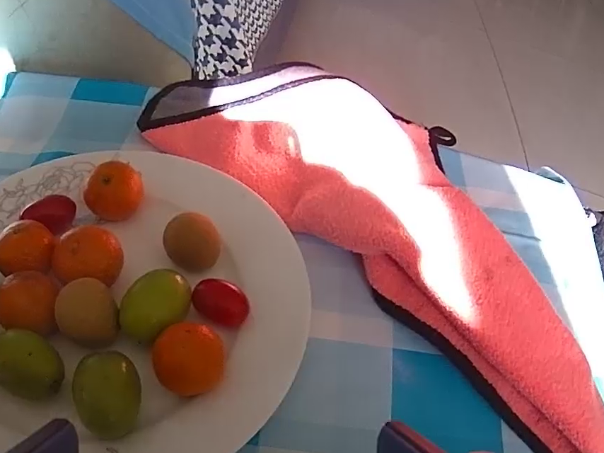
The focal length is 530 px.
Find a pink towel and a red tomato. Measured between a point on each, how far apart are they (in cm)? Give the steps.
Pink towel: pixel (353, 177), depth ≈ 27.0 cm
Red tomato: pixel (216, 298), depth ≈ 22.7 cm
Difference in the image plane ≈ 9.7 cm
Depth difference = 27.0 - 22.7 = 4.3 cm
Straight-line distance = √(difference in the image plane² + depth difference²) = √(9.7² + 4.3²) = 10.6 cm
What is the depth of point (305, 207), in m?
0.269
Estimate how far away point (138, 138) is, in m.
0.334
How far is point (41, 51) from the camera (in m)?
0.362
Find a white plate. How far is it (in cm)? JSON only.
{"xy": [177, 442], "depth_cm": 19.8}
